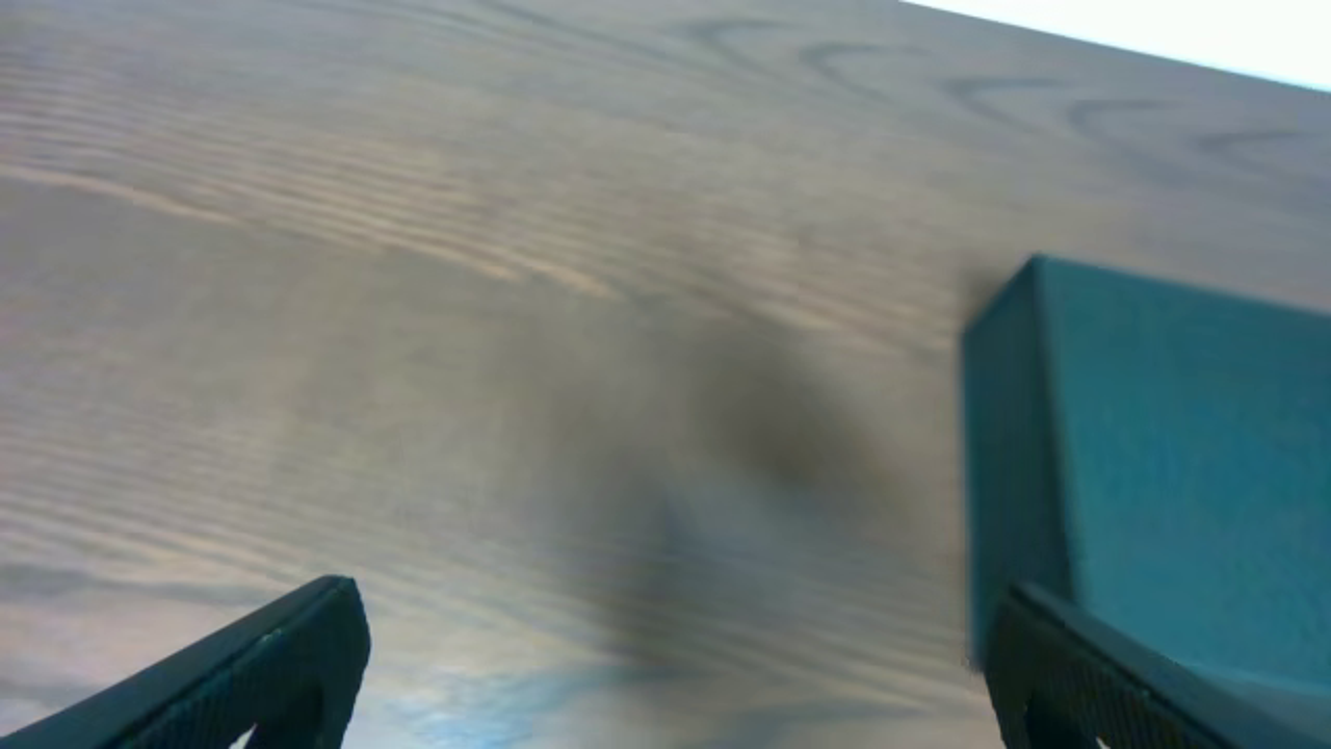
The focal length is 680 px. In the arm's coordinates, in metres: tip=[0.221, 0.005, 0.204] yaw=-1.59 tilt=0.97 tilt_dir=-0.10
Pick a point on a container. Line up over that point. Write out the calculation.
Container: pixel (1186, 479)
Going straight down, the gripper lands at: (600, 704)
Offset right in the image ≈ 0.224 m
Offset up in the image ≈ 0.079 m
Image right, in the arm's axes = (cos(yaw), sin(yaw)) = (cos(-1.59), sin(-1.59)) = (-0.019, -1.000)
Image up, in the arm's axes = (-sin(yaw), cos(yaw)) = (1.000, -0.019)
Move = offset right × image right + offset up × image up = 0.224 × (-0.019, -1.000) + 0.079 × (1.000, -0.019) = (0.075, -0.226) m
Target = tip + move = (0.221, 0.005) + (0.075, -0.226) = (0.296, -0.221) m
Distance to move = √(0.075² + (-0.226)²) = 0.238 m
Lined up before moving (within 0.02 m)? 0.238 ≥ 0.02, so no
